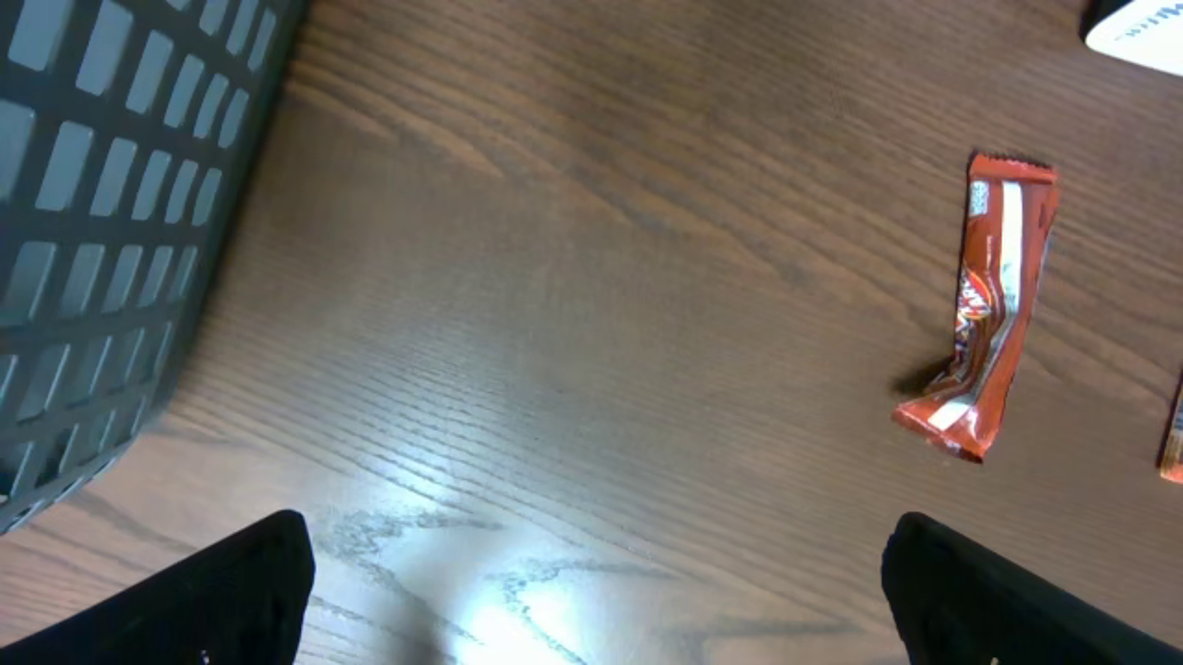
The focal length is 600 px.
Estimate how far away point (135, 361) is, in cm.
25.5
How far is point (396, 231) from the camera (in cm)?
32.2
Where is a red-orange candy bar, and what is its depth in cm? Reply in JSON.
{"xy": [954, 414], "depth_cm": 31.9}
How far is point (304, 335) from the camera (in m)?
0.323
